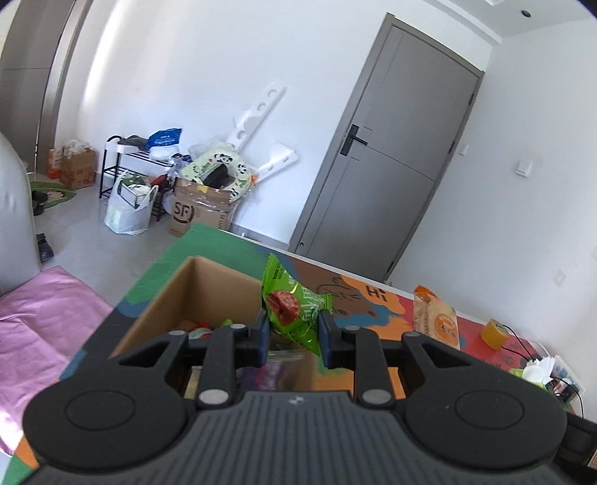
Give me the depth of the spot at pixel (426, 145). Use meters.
It's roughly 1.760 m from the lens.

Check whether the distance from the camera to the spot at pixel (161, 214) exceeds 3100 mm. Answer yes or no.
no

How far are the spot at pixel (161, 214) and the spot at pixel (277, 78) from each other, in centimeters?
approx 128.7 cm

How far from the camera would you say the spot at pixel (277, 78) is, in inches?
It's roughly 63.6 in from the lens.

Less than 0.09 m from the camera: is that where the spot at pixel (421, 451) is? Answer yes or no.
yes

